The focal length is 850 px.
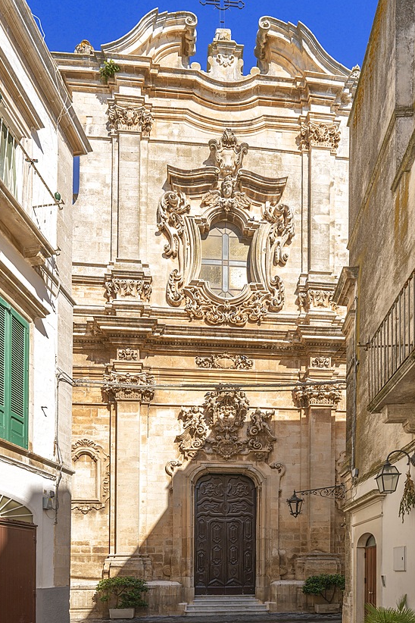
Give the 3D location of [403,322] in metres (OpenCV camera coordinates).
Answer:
(2.20, 0.12, 9.54)

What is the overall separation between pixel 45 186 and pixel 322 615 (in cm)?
1240

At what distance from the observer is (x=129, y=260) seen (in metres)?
21.6

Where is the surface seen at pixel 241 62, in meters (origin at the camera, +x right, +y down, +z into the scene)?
(0.97, -7.01, 23.93)

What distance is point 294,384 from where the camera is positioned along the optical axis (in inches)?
836

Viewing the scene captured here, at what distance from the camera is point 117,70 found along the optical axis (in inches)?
885

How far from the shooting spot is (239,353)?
21.9m

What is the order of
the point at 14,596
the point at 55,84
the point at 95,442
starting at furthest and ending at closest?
the point at 95,442, the point at 55,84, the point at 14,596

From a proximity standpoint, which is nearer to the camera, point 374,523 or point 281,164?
point 374,523

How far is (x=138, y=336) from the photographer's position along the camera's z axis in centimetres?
2095

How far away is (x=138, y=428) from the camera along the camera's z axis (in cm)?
2072

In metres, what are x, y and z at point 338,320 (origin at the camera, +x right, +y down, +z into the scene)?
(3.36, 0.22, 21.85)

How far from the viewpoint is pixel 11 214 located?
429 inches

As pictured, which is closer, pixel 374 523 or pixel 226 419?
pixel 374 523

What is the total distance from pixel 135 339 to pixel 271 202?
5.53 m

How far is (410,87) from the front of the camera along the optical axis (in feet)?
37.2

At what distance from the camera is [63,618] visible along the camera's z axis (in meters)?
12.8

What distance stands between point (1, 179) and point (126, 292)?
1019 cm

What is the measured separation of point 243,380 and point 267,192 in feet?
17.2

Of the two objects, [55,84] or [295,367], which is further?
[295,367]

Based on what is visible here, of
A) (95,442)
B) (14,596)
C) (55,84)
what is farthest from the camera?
(95,442)

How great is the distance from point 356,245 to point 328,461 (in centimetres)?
773

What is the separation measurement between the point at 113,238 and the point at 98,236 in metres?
0.41
